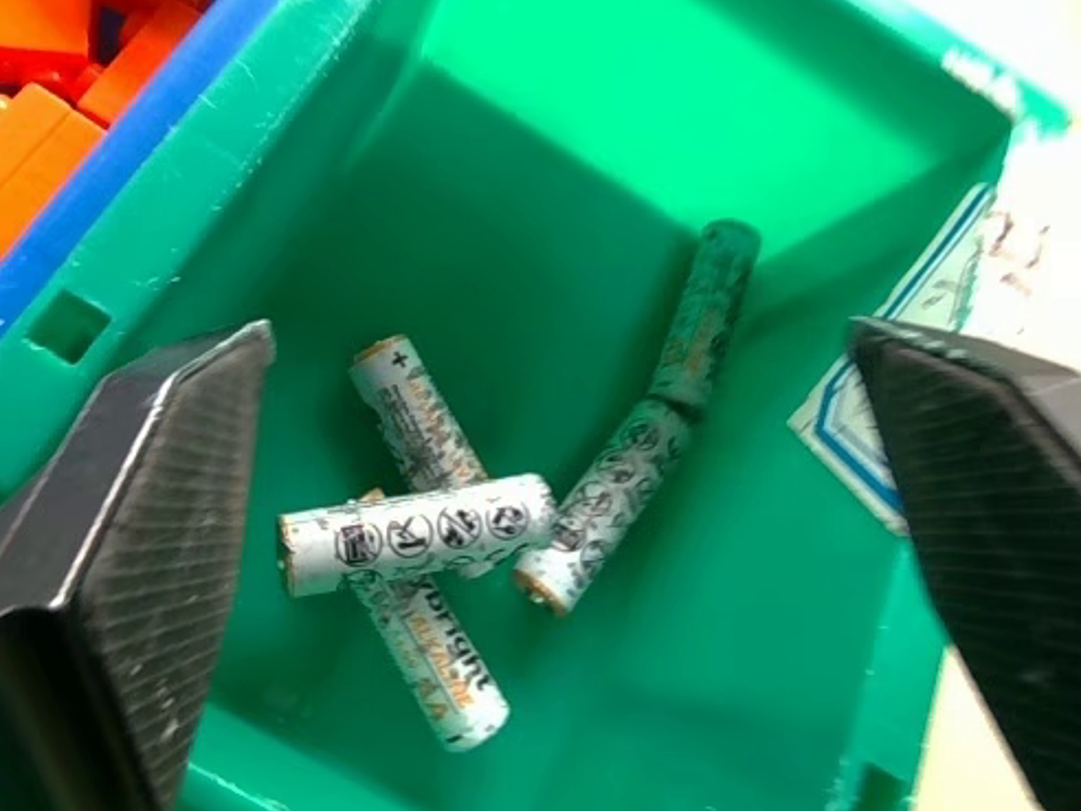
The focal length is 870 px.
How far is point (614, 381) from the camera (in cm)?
20.3
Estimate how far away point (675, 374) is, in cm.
19.4
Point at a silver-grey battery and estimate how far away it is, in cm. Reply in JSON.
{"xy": [607, 502], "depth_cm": 18.0}
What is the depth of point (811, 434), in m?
0.15
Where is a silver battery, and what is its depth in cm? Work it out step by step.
Location: (644, 447)
Endpoints: (533, 599), (672, 410)
Size in pixels = sqrt((672 - 533)^2 + (599 - 410)^2) = 235 px
True size: about 5.1 cm
Distance = focal length * true size / size in pixels = 870 * 5.1 / 235 = 18.9 cm
